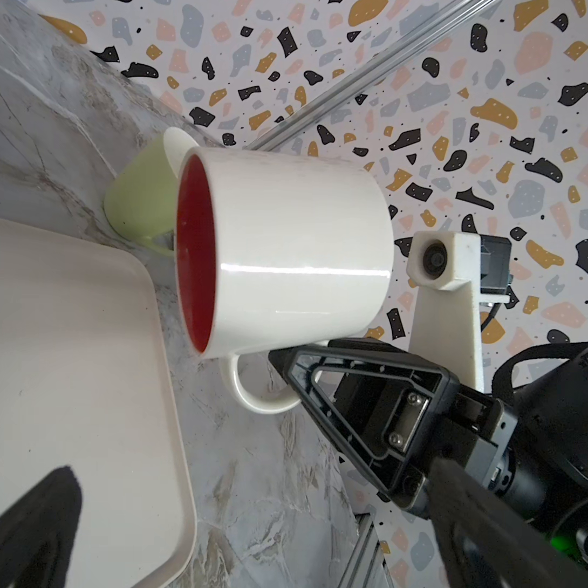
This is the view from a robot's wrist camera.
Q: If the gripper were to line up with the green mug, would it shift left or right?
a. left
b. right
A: a. left
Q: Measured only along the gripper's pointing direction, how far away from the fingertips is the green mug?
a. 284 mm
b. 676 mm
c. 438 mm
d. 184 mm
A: a. 284 mm
